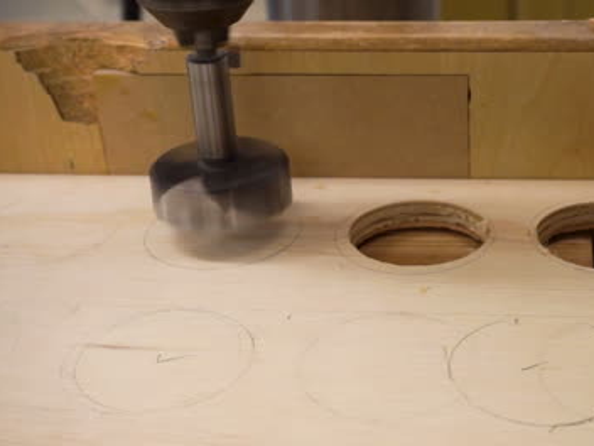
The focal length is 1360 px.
I'm about to grab the metal drill shaft. How wide is it, in meters? Number only.
0.017

i need the depth for the metal drill shaft
Answer in meters. Number only.
0.592

